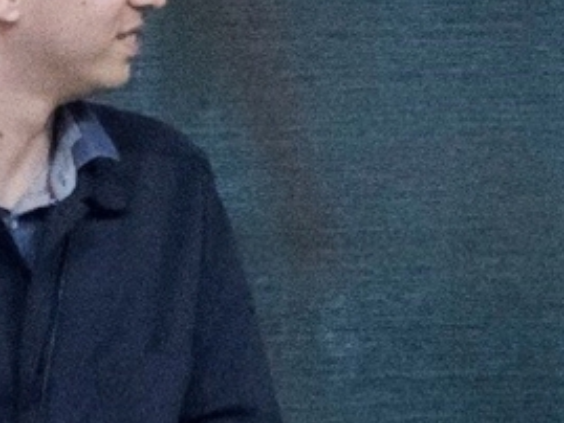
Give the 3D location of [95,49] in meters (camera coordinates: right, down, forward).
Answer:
(-0.18, -0.15, 5.29)

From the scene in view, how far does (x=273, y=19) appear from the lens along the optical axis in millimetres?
7447

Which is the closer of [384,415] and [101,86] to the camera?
[101,86]

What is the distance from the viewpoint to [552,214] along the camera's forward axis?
7.60 m

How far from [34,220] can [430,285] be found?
231 cm

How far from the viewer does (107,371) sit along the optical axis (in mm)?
5272

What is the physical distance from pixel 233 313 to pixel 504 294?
2.11 m

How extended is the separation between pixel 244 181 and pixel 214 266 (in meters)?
1.97

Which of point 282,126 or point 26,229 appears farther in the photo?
point 282,126

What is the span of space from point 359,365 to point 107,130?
2093mm

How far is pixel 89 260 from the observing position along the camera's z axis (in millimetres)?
5289

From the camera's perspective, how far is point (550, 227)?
760 centimetres

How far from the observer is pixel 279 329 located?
7525mm

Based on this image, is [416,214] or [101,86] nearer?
[101,86]

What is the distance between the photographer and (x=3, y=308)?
523 centimetres

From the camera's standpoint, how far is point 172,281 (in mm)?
5403

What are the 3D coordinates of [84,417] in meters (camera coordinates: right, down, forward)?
(-0.18, 0.19, 5.23)

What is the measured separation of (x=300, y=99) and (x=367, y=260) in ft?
0.80

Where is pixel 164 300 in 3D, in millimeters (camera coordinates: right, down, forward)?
(-113, 86, 5380)

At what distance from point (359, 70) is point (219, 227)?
1956 millimetres

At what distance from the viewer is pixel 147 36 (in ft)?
24.3
